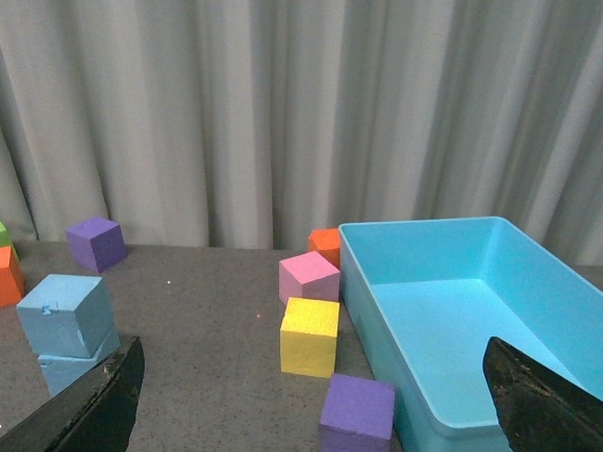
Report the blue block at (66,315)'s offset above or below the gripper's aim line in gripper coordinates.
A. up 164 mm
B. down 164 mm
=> B. down 164 mm
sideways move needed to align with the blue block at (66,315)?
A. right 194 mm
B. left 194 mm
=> B. left 194 mm
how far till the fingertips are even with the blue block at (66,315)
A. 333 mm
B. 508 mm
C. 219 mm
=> C. 219 mm
